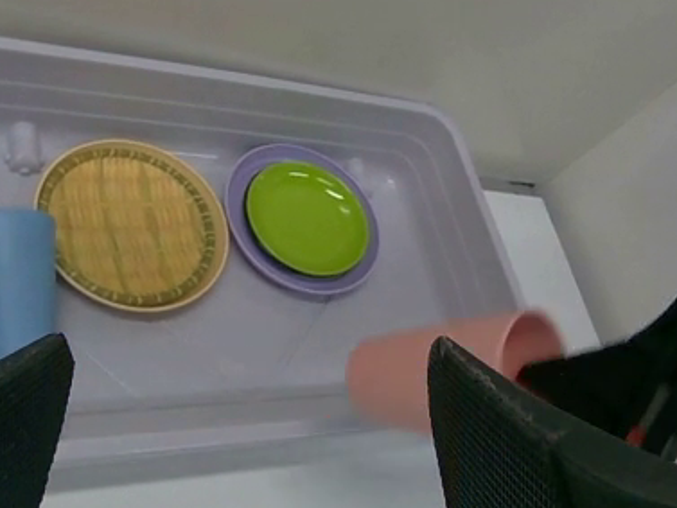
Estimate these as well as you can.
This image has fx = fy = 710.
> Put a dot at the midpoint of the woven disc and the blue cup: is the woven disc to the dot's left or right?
right
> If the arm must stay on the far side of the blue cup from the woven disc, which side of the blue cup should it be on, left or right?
left
